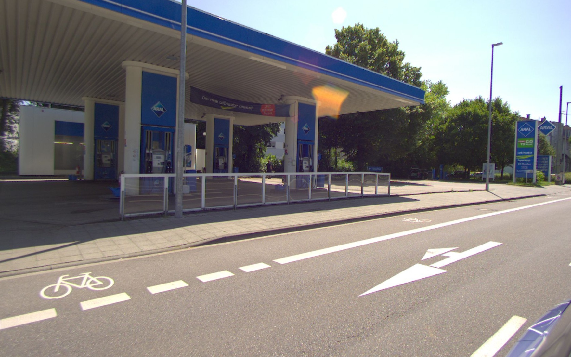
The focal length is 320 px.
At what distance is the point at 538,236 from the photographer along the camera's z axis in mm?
7780

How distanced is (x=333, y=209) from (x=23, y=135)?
20968 mm

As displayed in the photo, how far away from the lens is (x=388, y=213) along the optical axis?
1063 centimetres

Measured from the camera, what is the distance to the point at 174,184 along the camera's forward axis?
1233 cm

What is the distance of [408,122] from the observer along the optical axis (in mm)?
35499

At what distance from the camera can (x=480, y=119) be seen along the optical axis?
42123 mm

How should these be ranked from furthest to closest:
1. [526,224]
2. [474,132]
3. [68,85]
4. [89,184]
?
[474,132] → [89,184] → [68,85] → [526,224]

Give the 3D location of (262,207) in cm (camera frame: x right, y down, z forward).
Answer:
(-74, 88, 1039)

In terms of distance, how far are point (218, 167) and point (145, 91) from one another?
477 inches

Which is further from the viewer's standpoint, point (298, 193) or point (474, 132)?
point (474, 132)

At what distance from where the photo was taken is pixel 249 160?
38.8 m

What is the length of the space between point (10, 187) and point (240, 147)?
2234 cm

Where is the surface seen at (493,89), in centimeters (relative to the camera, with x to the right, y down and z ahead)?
(1488, -617, 2324)

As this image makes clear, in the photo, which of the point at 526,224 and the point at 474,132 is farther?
the point at 474,132

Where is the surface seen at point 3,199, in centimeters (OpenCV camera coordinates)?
(-970, 70, 1093)

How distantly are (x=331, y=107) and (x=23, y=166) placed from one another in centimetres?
1986

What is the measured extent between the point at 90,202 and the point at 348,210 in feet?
28.2

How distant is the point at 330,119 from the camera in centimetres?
3365

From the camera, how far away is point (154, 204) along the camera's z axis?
10.5 metres

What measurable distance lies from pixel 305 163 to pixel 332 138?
80.2 ft

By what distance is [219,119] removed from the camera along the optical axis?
2337 cm

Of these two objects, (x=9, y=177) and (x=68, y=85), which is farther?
(x=9, y=177)

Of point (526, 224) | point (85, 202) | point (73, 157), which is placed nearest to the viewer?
point (526, 224)
